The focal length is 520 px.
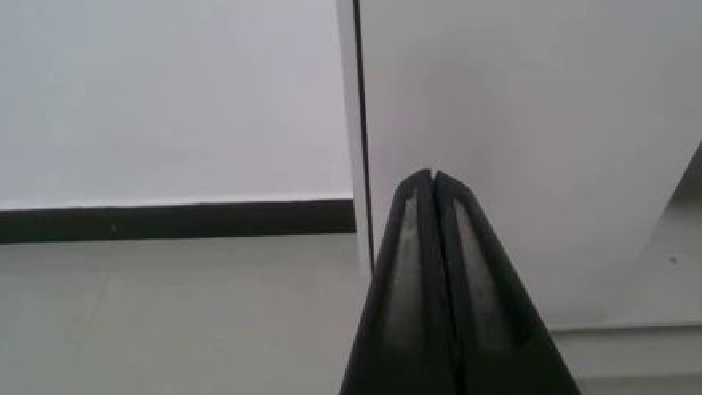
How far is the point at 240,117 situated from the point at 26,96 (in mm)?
231

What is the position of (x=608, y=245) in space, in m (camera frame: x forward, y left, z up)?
(0.381, -0.196, -0.037)

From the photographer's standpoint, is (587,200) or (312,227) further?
(312,227)

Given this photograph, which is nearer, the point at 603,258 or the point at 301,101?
the point at 603,258

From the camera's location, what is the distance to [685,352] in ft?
1.897

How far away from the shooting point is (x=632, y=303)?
495 millimetres

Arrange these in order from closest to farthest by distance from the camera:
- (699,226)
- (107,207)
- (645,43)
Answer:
(645,43) < (699,226) < (107,207)

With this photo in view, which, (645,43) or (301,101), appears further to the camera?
(301,101)

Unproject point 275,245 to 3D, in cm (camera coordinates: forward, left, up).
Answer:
(70.6, 10.2, -6.6)

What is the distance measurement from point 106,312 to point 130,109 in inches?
10.22

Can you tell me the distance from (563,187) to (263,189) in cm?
41.9

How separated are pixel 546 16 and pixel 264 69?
1.180 feet

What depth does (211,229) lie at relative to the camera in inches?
27.66

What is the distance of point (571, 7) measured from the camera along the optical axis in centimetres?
25.4

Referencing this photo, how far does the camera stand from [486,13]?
258 millimetres

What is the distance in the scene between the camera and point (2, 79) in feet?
1.894

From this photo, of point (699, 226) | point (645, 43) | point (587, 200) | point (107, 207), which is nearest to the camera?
point (645, 43)

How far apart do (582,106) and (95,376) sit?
1.970ft

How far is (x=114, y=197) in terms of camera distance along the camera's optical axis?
68.5 centimetres

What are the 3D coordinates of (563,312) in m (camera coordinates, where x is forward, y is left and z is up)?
(0.449, -0.190, -0.104)

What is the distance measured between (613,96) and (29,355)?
27.09 inches

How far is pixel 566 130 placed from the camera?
30.7cm

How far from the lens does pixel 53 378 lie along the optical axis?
61.8cm
